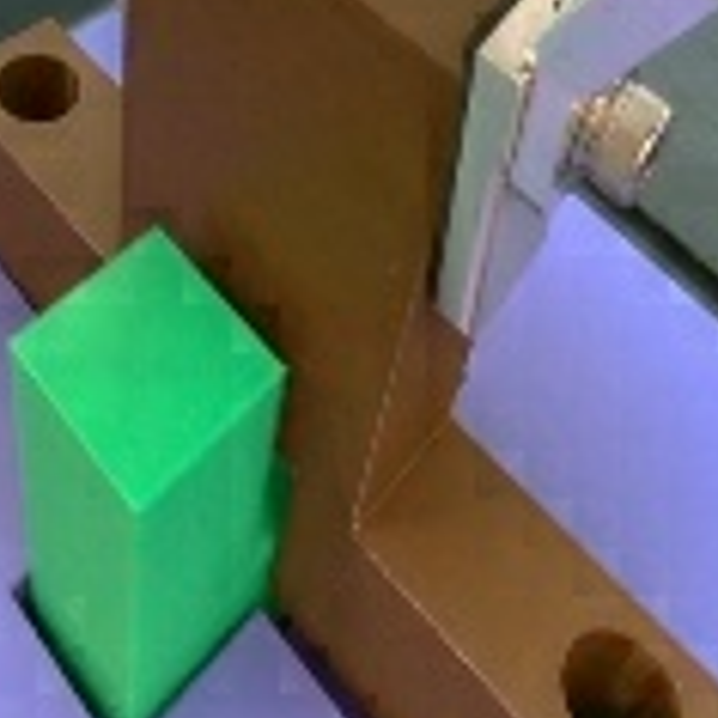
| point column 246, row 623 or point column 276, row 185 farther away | point column 246, row 623 |
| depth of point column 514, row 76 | 10.5 cm |
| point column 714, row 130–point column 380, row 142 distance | 24.5 cm |
